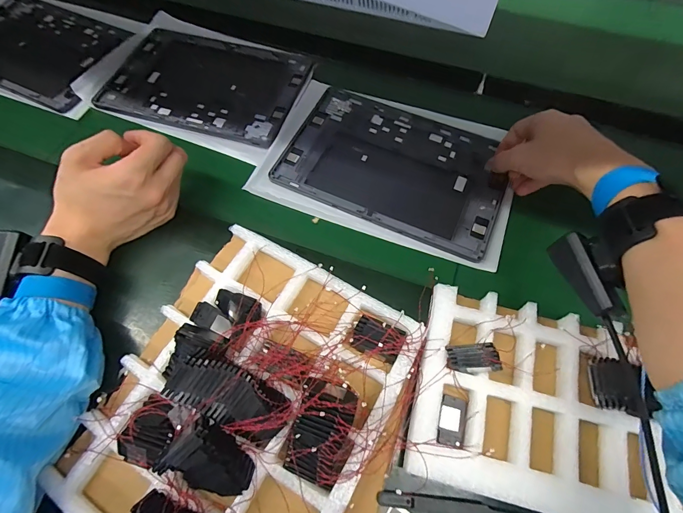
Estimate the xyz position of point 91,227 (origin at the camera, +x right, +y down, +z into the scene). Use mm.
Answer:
(-227, -26, 316)

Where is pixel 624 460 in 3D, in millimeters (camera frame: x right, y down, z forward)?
(212, 152, 260)

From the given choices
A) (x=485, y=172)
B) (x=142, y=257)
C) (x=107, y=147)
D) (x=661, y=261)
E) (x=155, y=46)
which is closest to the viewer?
(x=661, y=261)

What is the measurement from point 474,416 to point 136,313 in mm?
317

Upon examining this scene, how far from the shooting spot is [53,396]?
252 mm

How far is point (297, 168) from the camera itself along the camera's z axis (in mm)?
415

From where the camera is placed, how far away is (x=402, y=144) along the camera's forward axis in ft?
1.423

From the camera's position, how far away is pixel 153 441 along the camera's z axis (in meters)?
0.254

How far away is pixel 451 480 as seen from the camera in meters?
0.255

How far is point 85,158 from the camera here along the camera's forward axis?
0.304 metres

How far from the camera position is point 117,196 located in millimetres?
310

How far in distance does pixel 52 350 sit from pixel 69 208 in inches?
4.94

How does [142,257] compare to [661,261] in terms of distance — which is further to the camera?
[142,257]

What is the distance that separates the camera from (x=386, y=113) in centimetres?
45.4

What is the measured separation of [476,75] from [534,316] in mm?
351

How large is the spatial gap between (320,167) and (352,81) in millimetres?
151

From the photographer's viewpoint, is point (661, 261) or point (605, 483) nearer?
point (661, 261)

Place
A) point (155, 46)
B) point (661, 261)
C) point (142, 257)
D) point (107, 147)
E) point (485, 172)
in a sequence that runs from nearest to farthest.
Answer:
1. point (661, 261)
2. point (107, 147)
3. point (142, 257)
4. point (485, 172)
5. point (155, 46)

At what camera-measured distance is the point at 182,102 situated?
0.465m

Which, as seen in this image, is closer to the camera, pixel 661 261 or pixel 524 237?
pixel 661 261

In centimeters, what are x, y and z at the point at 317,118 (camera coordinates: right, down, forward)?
(-3.1, -17.6, 44.7)

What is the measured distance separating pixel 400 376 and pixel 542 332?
12.9 centimetres

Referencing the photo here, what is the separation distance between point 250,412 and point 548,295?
28.9cm
